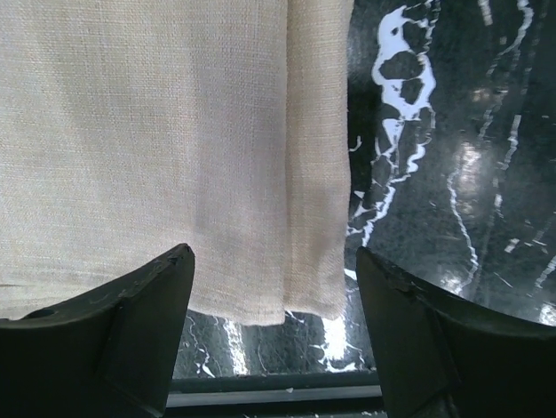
### Is the point at 428,328 more in the foreground than the point at 171,317?
yes

### Is the point at 136,316 more in the foreground than the point at 245,75?
yes

### Is the point at 488,404 more in the foreground than the point at 12,213?
yes

### How far does the camera sit from the point at 409,163?
15.8cm from the camera.

### Tell me how far it is between the point at 12,213 and the point at 428,328.
Roughly 19.3cm in a straight line.

